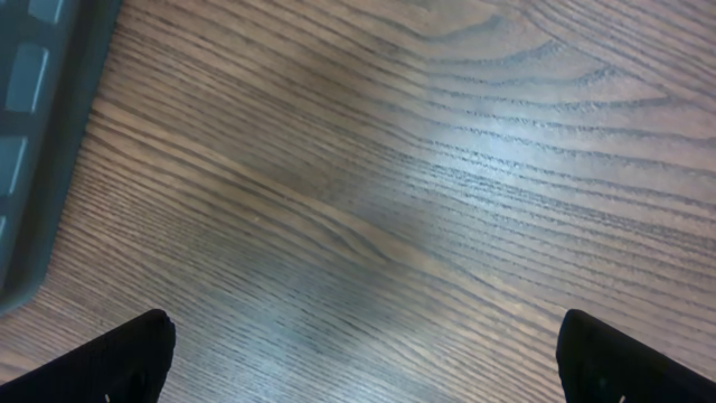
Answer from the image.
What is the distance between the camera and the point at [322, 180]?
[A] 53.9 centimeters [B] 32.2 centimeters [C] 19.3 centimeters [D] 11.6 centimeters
C

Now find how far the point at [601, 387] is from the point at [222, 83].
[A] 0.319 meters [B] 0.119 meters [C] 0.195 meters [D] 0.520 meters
C

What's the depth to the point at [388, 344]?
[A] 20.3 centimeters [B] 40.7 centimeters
A

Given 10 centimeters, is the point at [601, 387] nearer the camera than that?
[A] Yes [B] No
A

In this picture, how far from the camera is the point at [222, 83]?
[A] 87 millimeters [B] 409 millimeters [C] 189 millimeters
C

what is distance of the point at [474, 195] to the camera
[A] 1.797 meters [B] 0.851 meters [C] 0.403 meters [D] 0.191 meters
D

